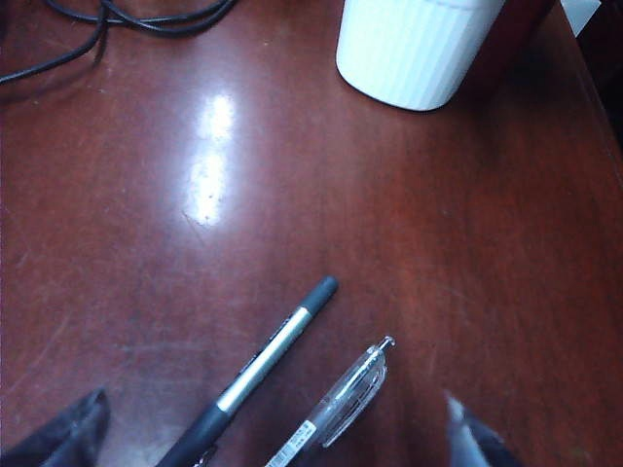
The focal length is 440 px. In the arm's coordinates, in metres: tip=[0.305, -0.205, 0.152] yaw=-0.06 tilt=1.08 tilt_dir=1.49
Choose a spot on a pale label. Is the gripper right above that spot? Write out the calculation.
Pale label: at (293, 444)
Going straight down, the gripper lands at: (282, 465)
Offset right in the image ≈ 0.004 m
Offset up in the image ≈ 0.008 m
Image right, in the arm's axes = (cos(yaw), sin(yaw)) = (cos(-0.06), sin(-0.06)) = (0.998, -0.060)
Image up, in the arm's axes = (-sin(yaw), cos(yaw)) = (0.060, 0.998)
Move = offset right × image right + offset up × image up = 0.004 × (0.998, -0.060) + 0.008 × (0.060, 0.998) = (0.004, 0.008) m
Target = tip + move = (0.305, -0.205) + (0.004, 0.008) = (0.309, -0.197) m
Length of the move = √(0.004² + 0.008²) = 0.009 m
Lined up (within 0.02 m)? 0.009 < 0.02, so yes
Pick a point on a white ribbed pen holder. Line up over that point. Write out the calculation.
White ribbed pen holder: at (415, 53)
Going straight down, the gripper lands at: (282, 465)
Offset right in the image ≈ 0.063 m
Offset up in the image ≈ 0.210 m
Image right, in the arm's axes = (cos(yaw), sin(yaw)) = (cos(-0.06), sin(-0.06)) = (0.998, -0.060)
Image up, in the arm's axes = (-sin(yaw), cos(yaw)) = (0.060, 0.998)
Move = offset right × image right + offset up × image up = 0.063 × (0.998, -0.060) + 0.210 × (0.060, 0.998) = (0.075, 0.206) m
Target = tip + move = (0.305, -0.205) + (0.075, 0.206) = (0.380, 0.001) m
Length of the move = √(0.075² + 0.206²) = 0.219 m
Already lined up (within 0.02 m)? 0.219 ≥ 0.02, so no
